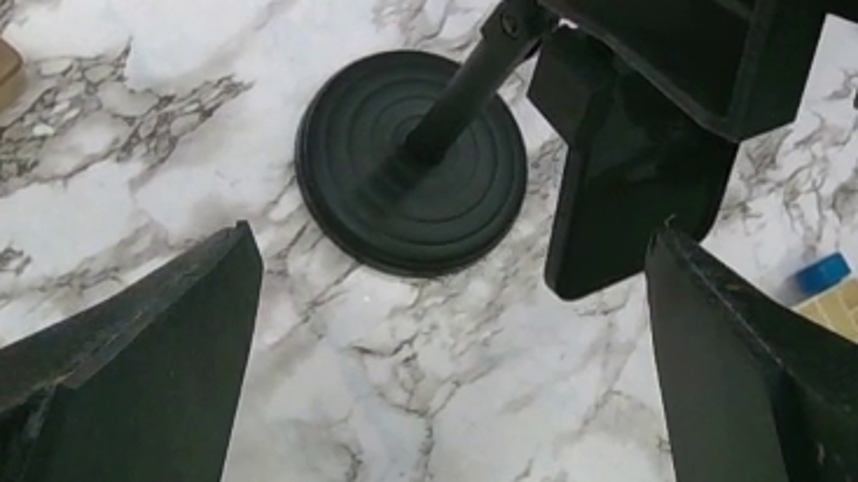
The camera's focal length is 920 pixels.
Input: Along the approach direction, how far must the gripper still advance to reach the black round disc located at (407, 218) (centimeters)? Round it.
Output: 16
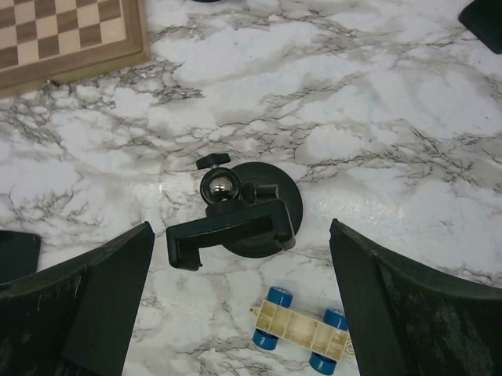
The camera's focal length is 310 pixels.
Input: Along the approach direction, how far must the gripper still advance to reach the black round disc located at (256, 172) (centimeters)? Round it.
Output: 17
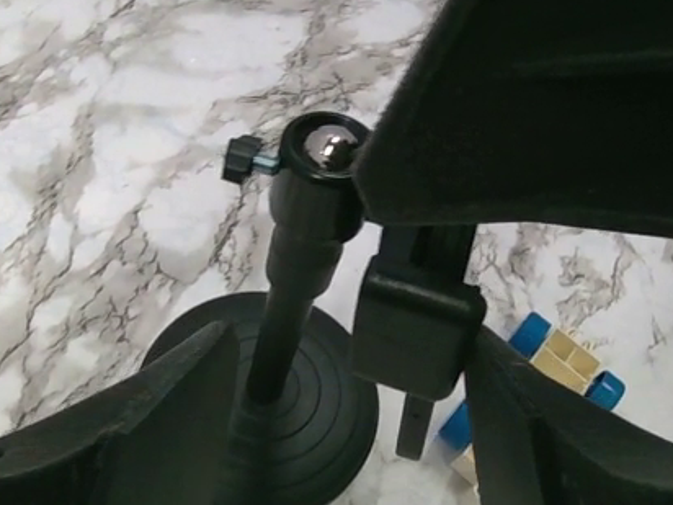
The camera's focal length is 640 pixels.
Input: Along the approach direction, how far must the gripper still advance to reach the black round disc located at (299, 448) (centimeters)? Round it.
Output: 4
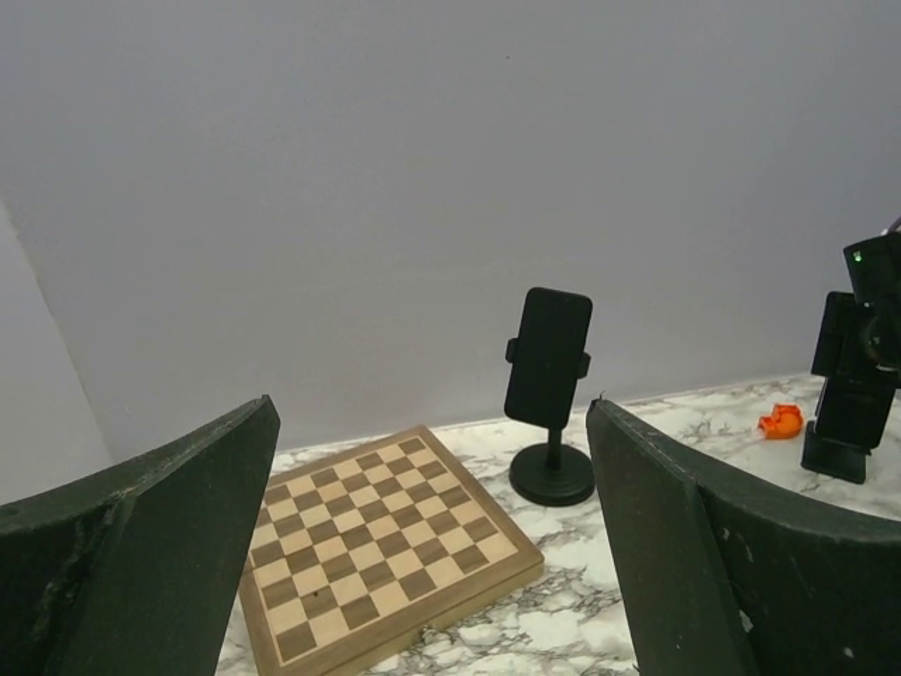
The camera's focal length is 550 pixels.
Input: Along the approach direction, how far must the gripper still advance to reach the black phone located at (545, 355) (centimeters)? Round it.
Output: 28
